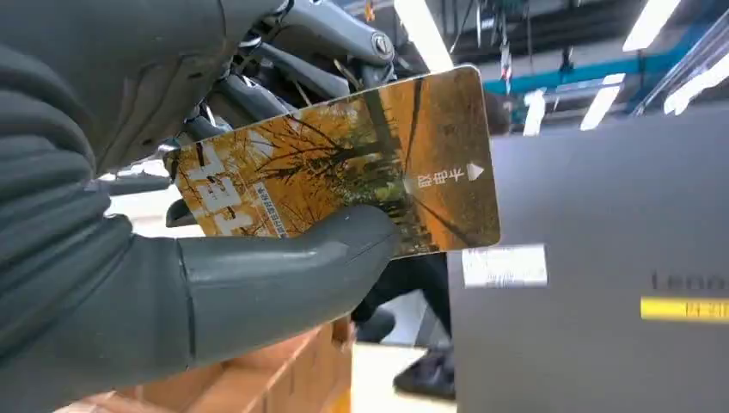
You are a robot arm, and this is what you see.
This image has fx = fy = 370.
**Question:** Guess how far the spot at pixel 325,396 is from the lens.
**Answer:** about 27 cm

